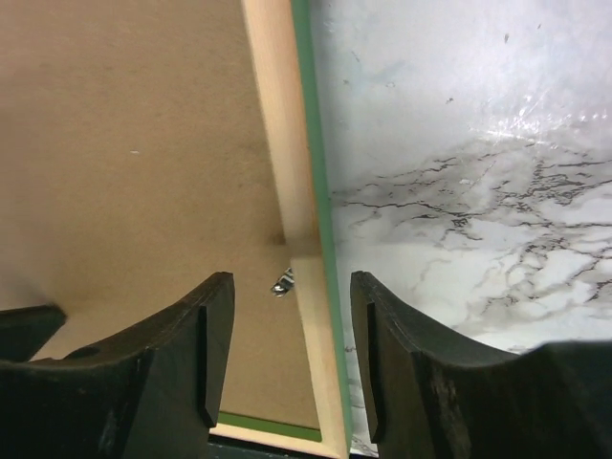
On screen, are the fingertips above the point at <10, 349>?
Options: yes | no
yes
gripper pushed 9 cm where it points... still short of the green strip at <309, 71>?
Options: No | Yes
No
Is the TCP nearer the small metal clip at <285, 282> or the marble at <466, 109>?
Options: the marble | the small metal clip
the small metal clip
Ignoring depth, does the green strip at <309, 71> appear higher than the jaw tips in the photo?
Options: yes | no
yes
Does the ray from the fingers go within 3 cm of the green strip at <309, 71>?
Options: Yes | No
No
